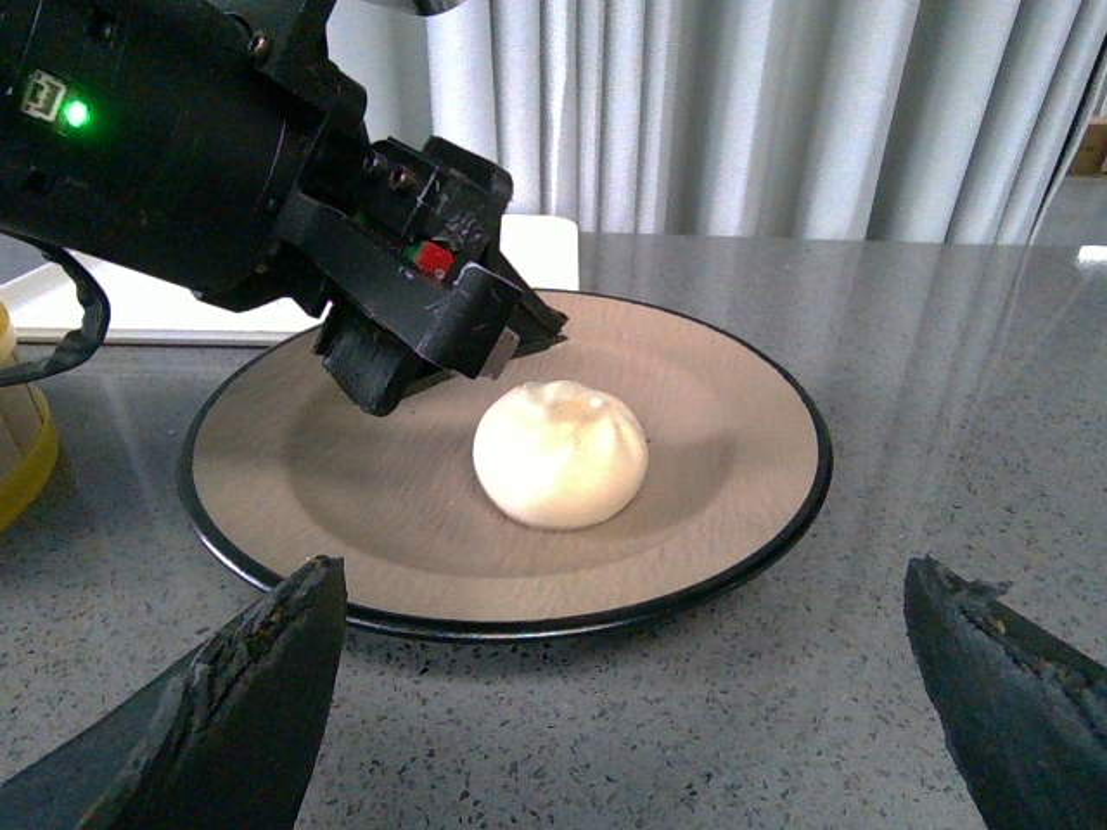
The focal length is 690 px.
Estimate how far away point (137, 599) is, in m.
0.230
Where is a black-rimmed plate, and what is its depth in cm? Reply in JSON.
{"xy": [727, 431], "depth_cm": 26.1}
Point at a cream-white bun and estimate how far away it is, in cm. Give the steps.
Pixel: (561, 453)
Edges: (473, 455), (647, 455)
Apparent span = 647 - 473 = 174 px
Physical span ~ 5.8 cm
Depth = focal length * physical span / apparent span = 690 * 5.8 / 174 = 23.0 cm
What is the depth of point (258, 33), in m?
0.151
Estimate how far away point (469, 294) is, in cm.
15.5
